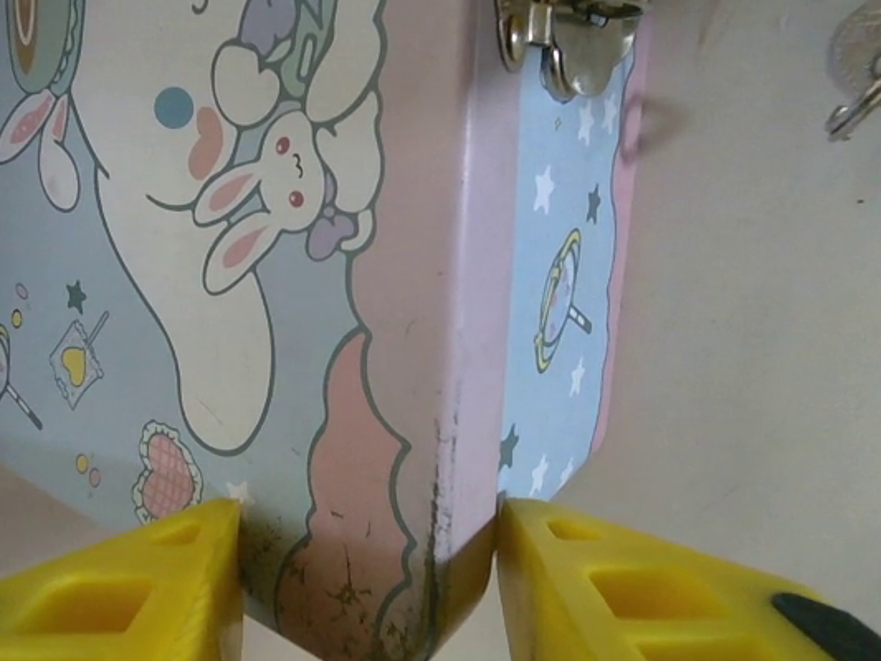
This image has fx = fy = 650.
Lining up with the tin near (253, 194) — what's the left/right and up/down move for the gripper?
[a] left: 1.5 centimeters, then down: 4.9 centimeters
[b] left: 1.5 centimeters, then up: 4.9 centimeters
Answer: b
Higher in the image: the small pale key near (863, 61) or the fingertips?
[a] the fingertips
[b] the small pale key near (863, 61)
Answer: b
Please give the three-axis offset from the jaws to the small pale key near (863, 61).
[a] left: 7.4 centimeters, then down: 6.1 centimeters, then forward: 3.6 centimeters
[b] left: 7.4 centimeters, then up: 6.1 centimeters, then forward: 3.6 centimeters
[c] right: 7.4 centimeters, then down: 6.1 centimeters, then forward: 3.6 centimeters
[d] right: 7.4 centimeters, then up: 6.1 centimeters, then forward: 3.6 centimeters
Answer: d
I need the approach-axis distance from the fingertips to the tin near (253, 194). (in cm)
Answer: 0.5 centimeters
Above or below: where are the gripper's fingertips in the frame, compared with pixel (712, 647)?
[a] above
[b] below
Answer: a
